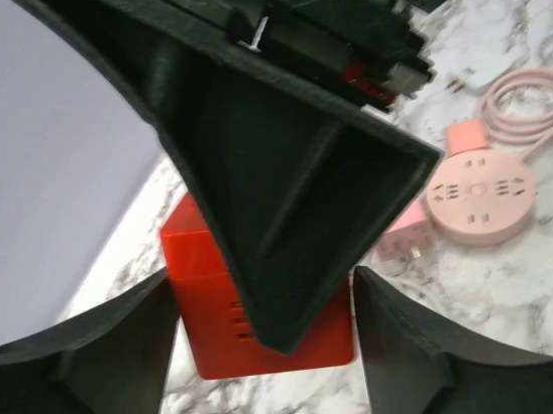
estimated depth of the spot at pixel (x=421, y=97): 52.4 cm
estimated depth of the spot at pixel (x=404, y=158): 9.2 cm
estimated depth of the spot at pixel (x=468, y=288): 37.8 cm
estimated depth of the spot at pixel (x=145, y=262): 59.6 cm
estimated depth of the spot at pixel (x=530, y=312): 34.4 cm
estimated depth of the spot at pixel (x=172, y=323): 13.3 cm
